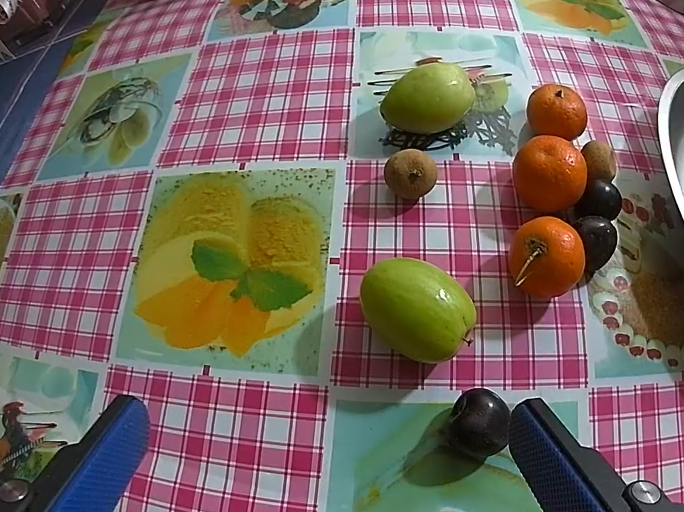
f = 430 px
Q: To get to the orange near x=550, y=171, what vertical direction in the photo does the green fruit near x=413, y=304 need to move in?
A: up
Q: In the photo, does the orange near x=550, y=171 lie right or left of the green fruit near x=413, y=304?
A: right
Q: which direction does the dark fruit near x=597, y=231 have to move sideways to be centered in the pic?
A: left
Q: I need to know whether the green fruit near x=413, y=304 is narrow enough for fingers that open to 2.7 centimeters. Is it?
A: no
